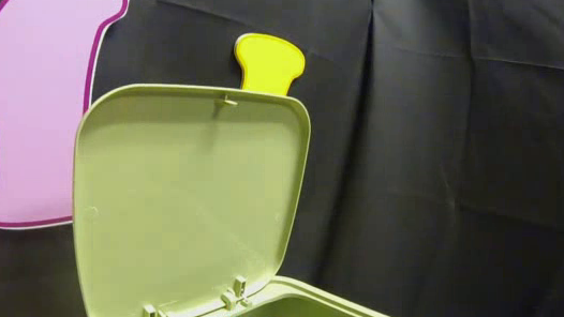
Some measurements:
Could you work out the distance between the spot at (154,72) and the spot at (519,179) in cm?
approximately 77.0 cm
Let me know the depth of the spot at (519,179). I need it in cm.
approximately 65.5 cm
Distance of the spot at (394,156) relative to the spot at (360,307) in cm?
approximately 62.3 cm
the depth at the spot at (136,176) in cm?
approximately 18.9 cm
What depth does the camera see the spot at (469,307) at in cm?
approximately 68.5 cm
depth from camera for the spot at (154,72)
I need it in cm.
approximately 34.7 cm
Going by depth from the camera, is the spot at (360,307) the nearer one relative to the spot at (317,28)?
yes
